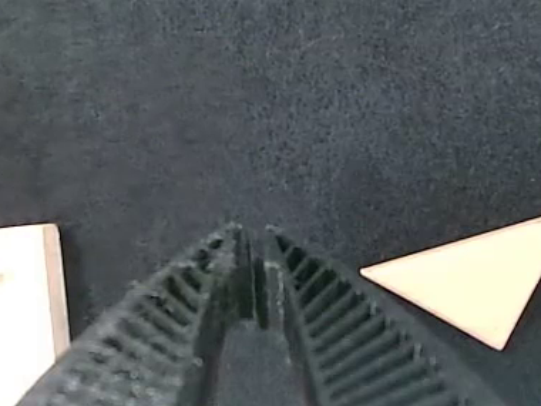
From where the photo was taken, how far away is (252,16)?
162 millimetres

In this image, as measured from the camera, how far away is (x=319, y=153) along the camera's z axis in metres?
0.157

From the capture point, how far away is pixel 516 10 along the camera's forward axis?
0.152m

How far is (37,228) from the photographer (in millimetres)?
163

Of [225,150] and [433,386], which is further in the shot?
[225,150]

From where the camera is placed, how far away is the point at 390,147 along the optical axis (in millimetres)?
155

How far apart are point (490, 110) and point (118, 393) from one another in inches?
4.22

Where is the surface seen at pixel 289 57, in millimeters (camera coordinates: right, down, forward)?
(5, -37, 160)

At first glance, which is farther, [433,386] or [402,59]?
[402,59]

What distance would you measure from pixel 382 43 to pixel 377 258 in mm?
53

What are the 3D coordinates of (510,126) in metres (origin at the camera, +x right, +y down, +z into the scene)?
(0.058, -0.019, 0.151)

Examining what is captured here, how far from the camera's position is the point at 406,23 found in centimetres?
15.6

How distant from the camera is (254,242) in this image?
157 millimetres

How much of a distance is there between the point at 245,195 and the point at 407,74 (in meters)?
0.050

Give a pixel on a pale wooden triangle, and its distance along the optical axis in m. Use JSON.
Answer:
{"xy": [477, 277], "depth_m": 0.146}

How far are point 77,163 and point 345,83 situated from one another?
0.230ft

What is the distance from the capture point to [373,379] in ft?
0.299
